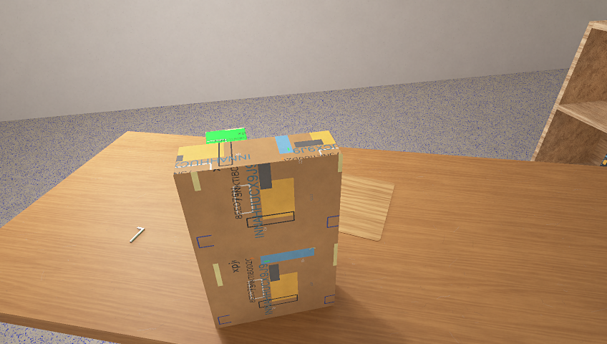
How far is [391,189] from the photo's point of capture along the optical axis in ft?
2.595

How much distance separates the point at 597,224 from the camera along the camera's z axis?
68.6cm

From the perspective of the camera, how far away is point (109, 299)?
55.7 cm

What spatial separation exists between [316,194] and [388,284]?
0.869 feet

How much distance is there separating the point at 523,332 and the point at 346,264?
280 mm

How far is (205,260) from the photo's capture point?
1.414 ft

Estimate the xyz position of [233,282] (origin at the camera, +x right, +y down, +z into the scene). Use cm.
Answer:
(-9.5, 15.0, 46.4)

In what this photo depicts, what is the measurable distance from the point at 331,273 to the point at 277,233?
0.401ft

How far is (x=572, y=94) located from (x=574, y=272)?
1.001 m

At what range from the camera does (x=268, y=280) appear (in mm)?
477

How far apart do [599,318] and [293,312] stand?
0.466 metres

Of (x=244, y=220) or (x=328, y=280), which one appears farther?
(x=328, y=280)

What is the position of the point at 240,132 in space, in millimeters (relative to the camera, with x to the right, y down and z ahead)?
(-114, -71, 611)

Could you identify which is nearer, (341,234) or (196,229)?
(196,229)

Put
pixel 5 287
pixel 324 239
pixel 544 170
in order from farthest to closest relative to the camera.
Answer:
pixel 544 170 > pixel 5 287 > pixel 324 239

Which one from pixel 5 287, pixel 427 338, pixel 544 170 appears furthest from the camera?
pixel 544 170

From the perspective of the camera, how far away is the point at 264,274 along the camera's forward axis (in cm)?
46.8

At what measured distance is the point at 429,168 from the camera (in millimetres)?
863

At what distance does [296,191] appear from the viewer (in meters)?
0.401

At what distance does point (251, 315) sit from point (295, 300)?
71mm

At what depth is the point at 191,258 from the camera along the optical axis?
0.629 metres

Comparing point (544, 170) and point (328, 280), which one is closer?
point (328, 280)

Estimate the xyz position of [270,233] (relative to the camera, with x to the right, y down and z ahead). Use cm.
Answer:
(-4.1, 7.7, 42.9)
